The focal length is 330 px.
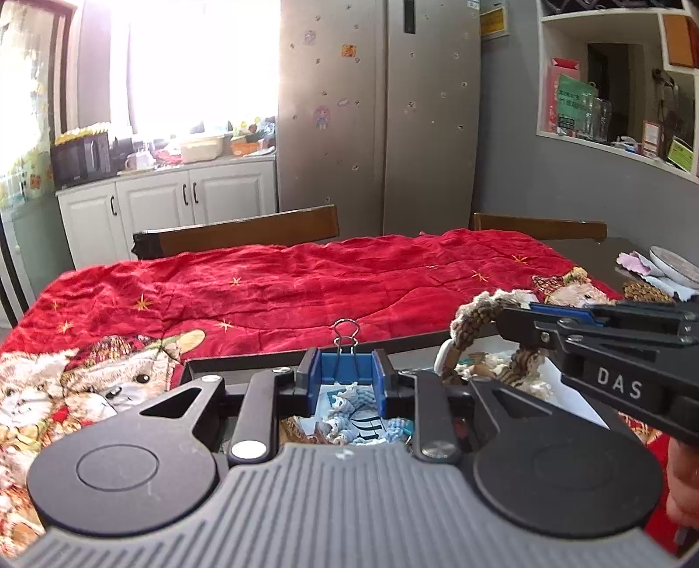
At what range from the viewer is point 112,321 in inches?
12.93

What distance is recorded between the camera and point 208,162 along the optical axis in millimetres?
1492

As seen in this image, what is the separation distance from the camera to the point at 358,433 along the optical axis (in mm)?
216

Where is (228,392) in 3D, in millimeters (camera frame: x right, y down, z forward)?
(-37, 36, 93)

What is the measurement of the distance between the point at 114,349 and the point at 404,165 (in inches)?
50.86

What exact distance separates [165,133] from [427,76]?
157.3cm

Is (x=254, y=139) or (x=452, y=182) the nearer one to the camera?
(x=452, y=182)

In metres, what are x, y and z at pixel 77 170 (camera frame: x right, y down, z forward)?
(-1.518, -0.611, 1.298)

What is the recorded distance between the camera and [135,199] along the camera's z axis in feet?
4.73

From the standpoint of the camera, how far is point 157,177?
56.35 inches

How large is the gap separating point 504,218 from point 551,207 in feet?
1.76

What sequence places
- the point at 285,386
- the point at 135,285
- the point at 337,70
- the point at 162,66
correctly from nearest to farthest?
the point at 285,386 < the point at 135,285 < the point at 337,70 < the point at 162,66

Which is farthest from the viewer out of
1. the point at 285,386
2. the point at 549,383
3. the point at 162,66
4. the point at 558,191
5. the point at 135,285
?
the point at 162,66

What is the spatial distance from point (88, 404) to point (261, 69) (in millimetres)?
2045

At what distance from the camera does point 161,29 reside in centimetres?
138.5

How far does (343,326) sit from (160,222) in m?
1.58

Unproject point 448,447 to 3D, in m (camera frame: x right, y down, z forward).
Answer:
(0.022, 0.036, 0.061)

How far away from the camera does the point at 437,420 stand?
72 millimetres

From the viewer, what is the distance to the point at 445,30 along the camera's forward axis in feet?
3.54

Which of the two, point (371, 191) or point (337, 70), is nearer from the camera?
point (337, 70)

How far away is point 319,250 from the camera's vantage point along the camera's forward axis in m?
0.50

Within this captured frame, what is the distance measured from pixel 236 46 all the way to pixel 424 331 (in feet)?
6.85
